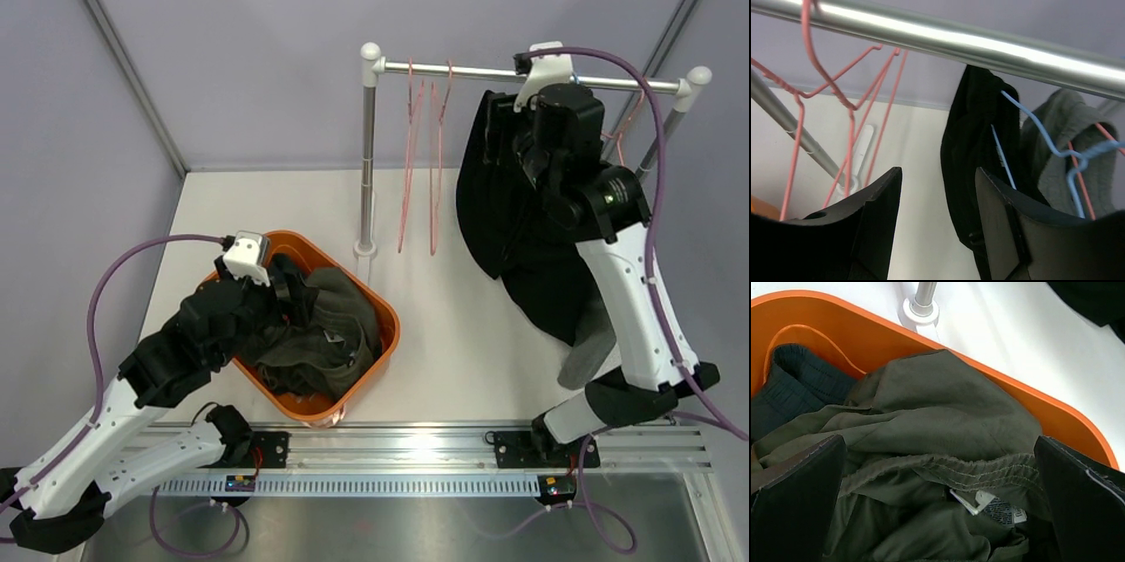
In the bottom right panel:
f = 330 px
left/right distance from the fingertips to the dark shorts at (794, 383)
Roughly is fine.
Answer:
left by 156 mm
Question for the scene: gripper goes 57 mm ahead in its facing direction — is the olive shorts at (928, 417) still beyond it? Yes or no?
Answer:
yes
Is the gap between the fingertips and the label at (991, 507) smaller than 80 mm? Yes or no?
Answer:
no
Compute the lateral displacement of the olive shorts at (928, 417) from the center of the fingertips. Roughly is fine.
Answer:
left by 13 mm
From the tips of the fingers, how far forward along the approach axis is the dark shorts at (794, 383)? Roughly is fine.
Answer:
151 mm
